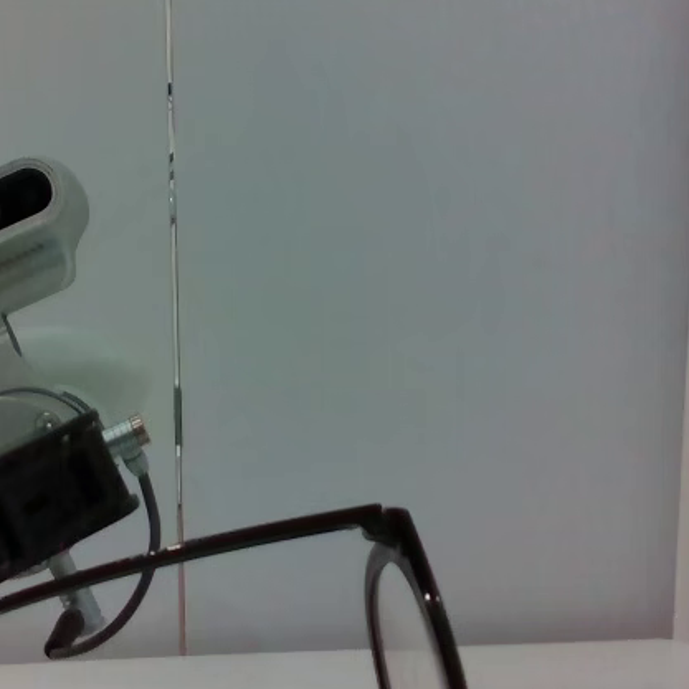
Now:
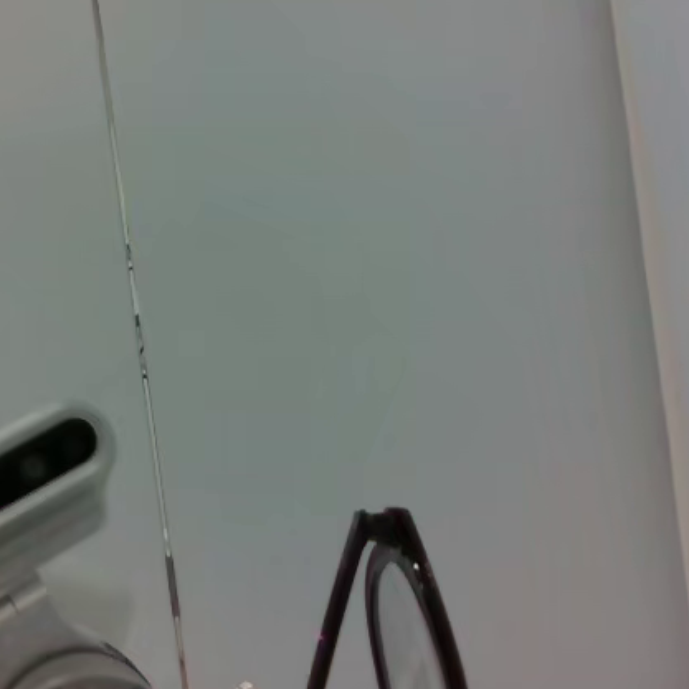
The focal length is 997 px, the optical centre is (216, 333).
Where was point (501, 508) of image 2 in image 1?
[508, 381]
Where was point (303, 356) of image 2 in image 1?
[332, 209]
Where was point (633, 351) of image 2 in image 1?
[665, 239]
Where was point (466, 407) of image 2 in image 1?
[489, 278]
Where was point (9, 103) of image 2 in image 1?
out of view
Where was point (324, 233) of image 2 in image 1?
[370, 84]
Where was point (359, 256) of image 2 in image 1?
[402, 112]
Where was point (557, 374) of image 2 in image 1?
[585, 255]
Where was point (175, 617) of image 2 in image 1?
[178, 446]
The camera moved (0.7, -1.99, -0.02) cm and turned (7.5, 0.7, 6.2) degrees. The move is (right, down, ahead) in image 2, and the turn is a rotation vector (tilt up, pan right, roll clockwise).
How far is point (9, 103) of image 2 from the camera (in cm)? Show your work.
Match in image 1: out of view, so can't triangulate
Estimated depth ≈ 71.2 cm
